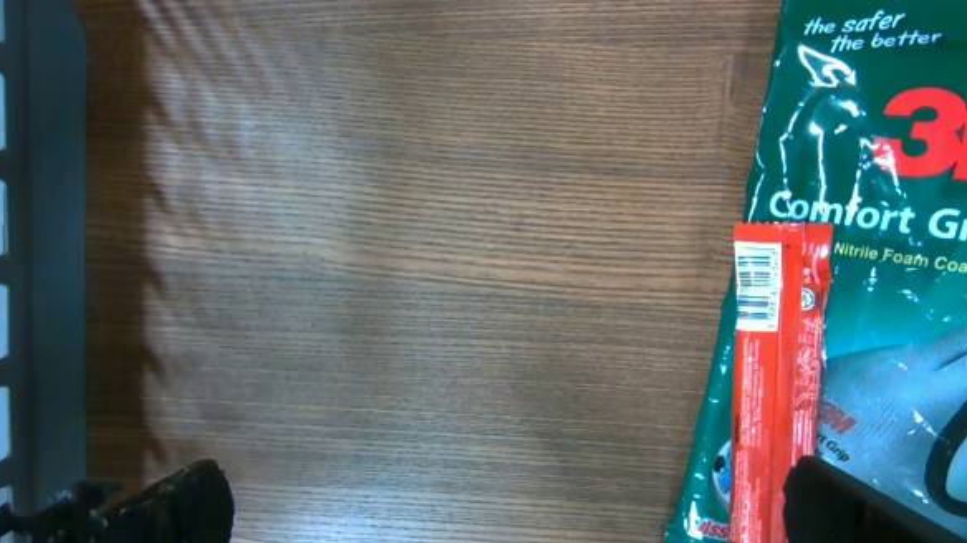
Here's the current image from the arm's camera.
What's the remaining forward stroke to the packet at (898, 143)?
11.5 centimeters
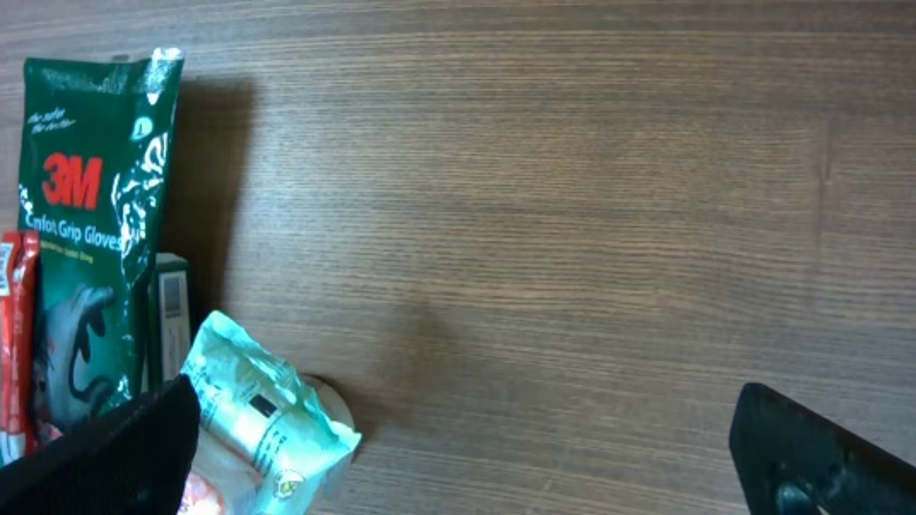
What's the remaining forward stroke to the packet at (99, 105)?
24.4 centimeters
